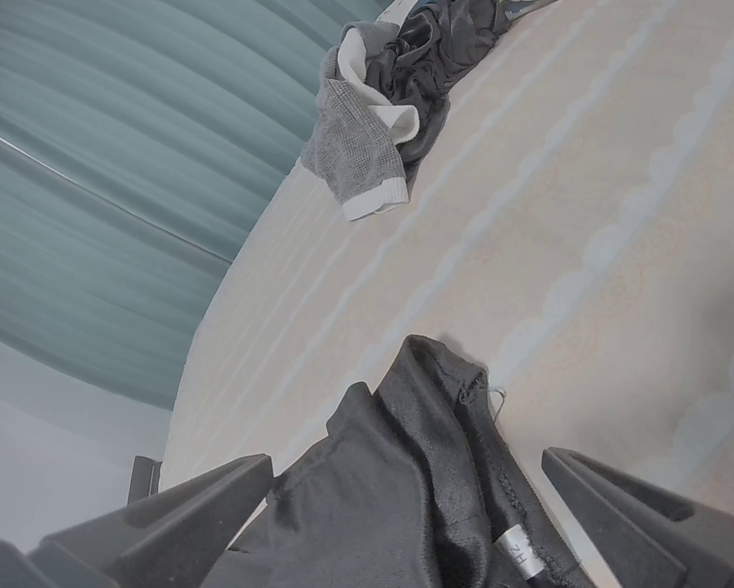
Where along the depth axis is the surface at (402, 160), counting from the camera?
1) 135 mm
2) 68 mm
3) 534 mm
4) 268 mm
4) 268 mm
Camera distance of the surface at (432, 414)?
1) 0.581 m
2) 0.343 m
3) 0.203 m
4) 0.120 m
4) 0.120 m
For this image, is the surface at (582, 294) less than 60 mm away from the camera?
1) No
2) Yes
1) No
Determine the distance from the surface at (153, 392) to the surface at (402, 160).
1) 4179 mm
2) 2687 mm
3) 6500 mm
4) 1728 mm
2) 2687 mm
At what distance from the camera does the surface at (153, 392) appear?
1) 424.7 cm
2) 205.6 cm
2) 205.6 cm
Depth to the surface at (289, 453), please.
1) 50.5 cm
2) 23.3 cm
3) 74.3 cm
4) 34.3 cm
2) 23.3 cm
